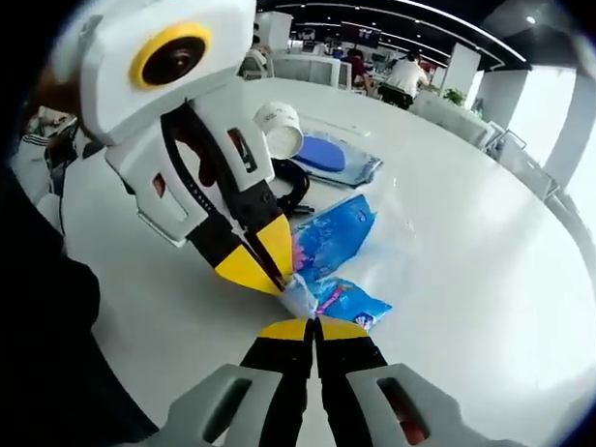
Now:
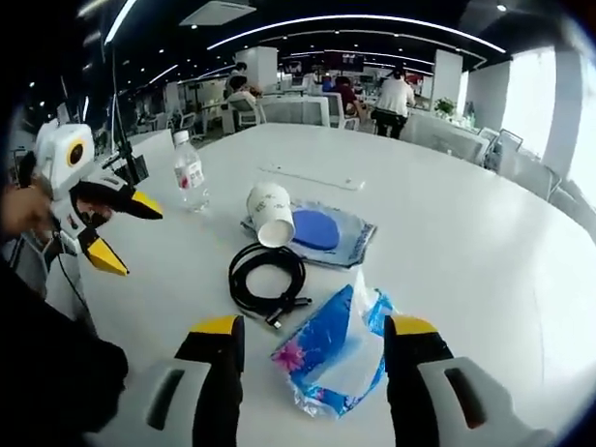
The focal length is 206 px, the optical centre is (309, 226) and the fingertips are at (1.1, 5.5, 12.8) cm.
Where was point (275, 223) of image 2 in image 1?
[285, 130]
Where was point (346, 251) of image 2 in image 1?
[352, 174]
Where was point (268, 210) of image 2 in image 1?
[278, 119]
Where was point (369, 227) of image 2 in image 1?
[375, 160]
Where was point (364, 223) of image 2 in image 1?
[370, 157]
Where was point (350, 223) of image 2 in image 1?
[357, 154]
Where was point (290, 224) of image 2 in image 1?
[300, 135]
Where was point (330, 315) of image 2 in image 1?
[339, 220]
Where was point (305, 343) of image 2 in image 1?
[308, 245]
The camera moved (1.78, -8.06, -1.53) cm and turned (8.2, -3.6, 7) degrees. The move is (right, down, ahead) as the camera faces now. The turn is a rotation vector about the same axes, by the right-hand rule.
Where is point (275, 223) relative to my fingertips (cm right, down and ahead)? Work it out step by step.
Same point in image 1: (285, 130)
Lens distortion: too large to triangulate
Depth ≈ 27.8 cm
Right of the camera = (x - centre x) · depth / focal length = (275 - 309) · 27.8 / 206 = -4.6 cm
Down from the camera = (y - centre y) · depth / focal length = (223 - 226) · 27.8 / 206 = -0.4 cm
From the fingertips = (right, down, depth) - fingertips = (-4.6, -0.4, 27.8) - (1.1, 5.5, 12.8) = (-5.7, -5.9, 15.0) cm
Between the fingers? no
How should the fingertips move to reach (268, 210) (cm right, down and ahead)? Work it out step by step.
Same point in image 1: (278, 119)
Lens distortion: too large to triangulate
Depth ≈ 28.6 cm
Right of the camera = (x - centre x) · depth / focal length = (268 - 309) · 28.6 / 206 = -5.7 cm
Down from the camera = (y - centre y) · depth / focal length = (210 - 226) · 28.6 / 206 = -2.2 cm
From the fingertips = (right, down, depth) - fingertips = (-5.7, -2.2, 28.6) - (1.1, 5.5, 12.8) = (-6.8, -7.7, 15.8) cm
Between the fingers? no
